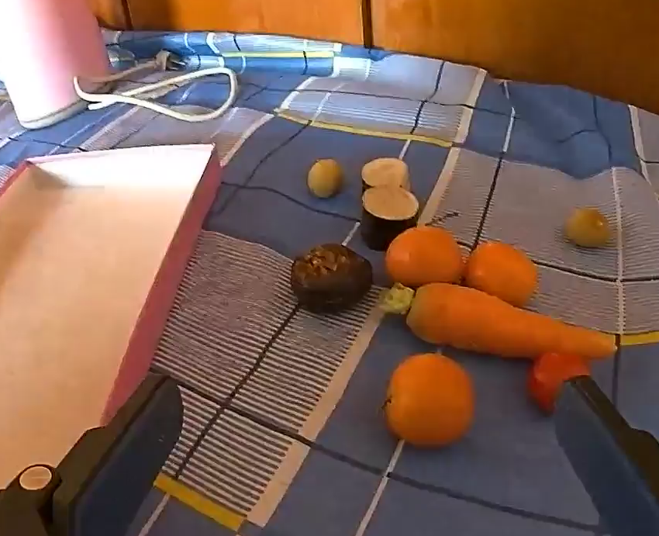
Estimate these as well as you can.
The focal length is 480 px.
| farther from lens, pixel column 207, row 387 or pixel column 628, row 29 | Pixel column 628, row 29. |
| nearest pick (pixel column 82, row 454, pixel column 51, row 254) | Pixel column 82, row 454. |
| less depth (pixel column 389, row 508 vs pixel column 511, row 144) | Pixel column 389, row 508. |
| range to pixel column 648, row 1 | 33 centimeters. |
